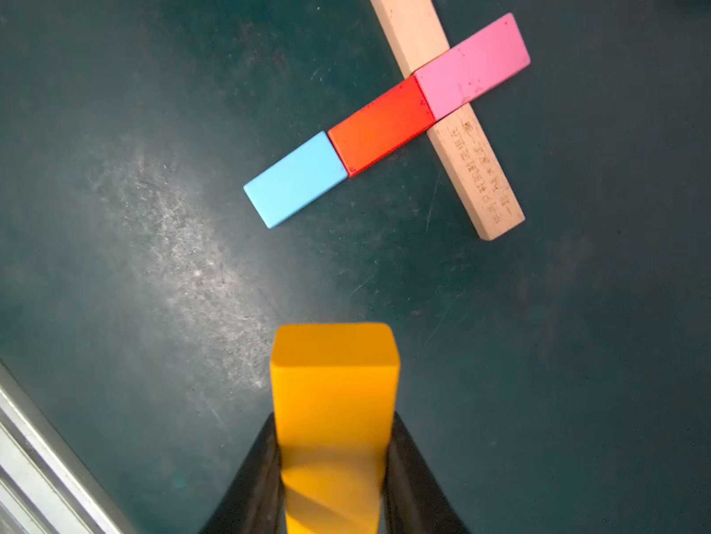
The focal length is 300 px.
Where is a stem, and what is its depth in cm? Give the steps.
Pixel: (380, 125)
Edge pixels: (338, 154), (425, 98)
Apparent span = sqrt((425 - 338)^2 + (154 - 98)^2) = 103 px
Physical span: about 6.0 cm
Distance = focal length * physical span / apparent span = 300 * 6.0 / 103 = 17.5 cm
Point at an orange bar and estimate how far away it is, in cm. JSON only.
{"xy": [334, 370], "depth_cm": 7.0}
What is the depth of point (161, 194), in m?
0.198
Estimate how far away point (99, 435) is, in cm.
22.2
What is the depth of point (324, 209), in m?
0.200
